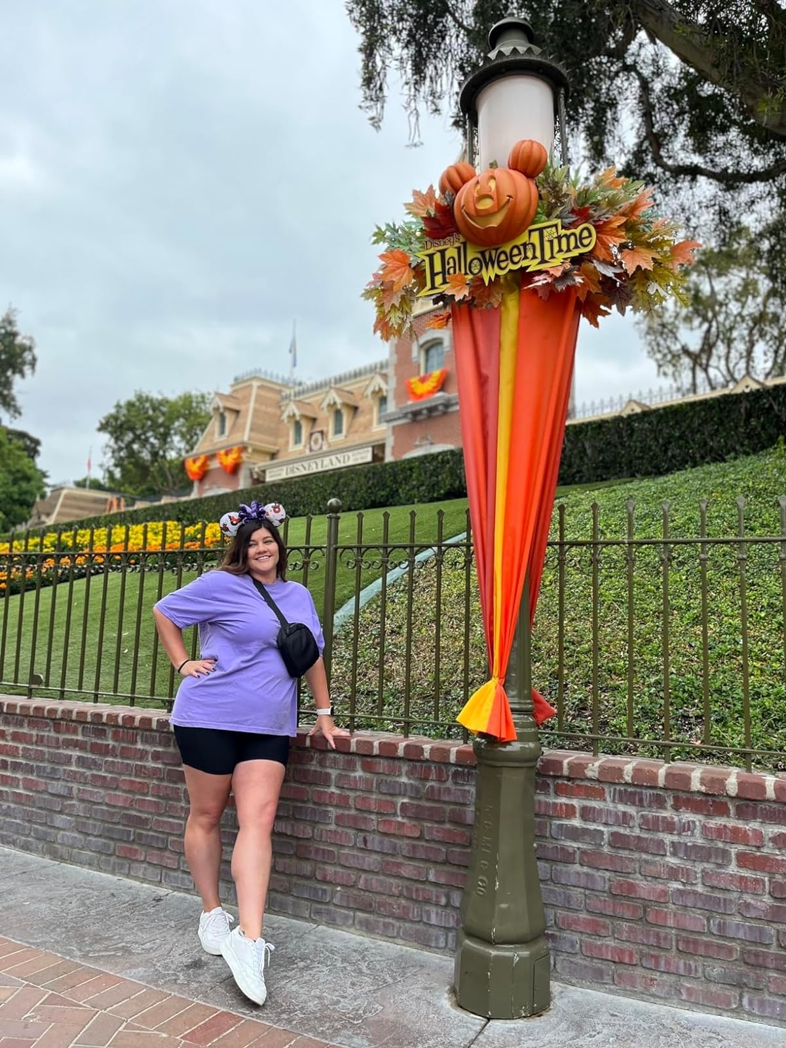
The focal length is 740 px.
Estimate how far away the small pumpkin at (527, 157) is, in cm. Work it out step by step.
Edge pixels: (511, 149), (546, 166)
Physical span ≈ 15.3 cm
Span in the image = sqrt((546 - 511)^2 + (166 - 149)^2) = 39 px
Depth = focal length * physical span / span in the image = 740 * 15.3 / 39 = 290.3 cm
